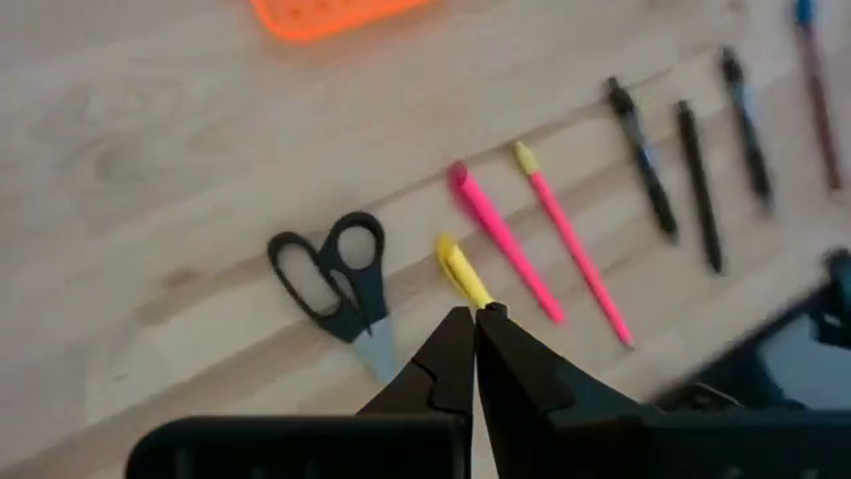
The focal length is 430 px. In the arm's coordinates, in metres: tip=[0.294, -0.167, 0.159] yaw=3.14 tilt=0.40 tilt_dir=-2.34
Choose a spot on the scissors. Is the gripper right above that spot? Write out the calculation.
Scissors: at (333, 276)
Where the gripper would land: (372, 259)
Error right in the image ≈ -0.023 m
Error up in the image ≈ -0.009 m
Image right, in the arm's axes = (cos(yaw), sin(yaw)) = (cos(3.14), sin(3.14)) = (-1.000, 0.002)
Image up, in the arm's axes = (-sin(yaw), cos(yaw)) = (-0.002, -1.000)
Move = error right * image right + error up * image up = -0.023 * (-1.000, 0.002) + (-0.009) * (-0.002, -1.000) = (0.023, 0.009) m
Target = tip + move = (0.294, -0.167) + (0.023, 0.009) = (0.317, -0.158) m
Length of the move = sqrt(0.023^2 + 0.009^2) = 0.025 m
Lined up (within 0.02 m)? 0.025 >= 0.02, so no
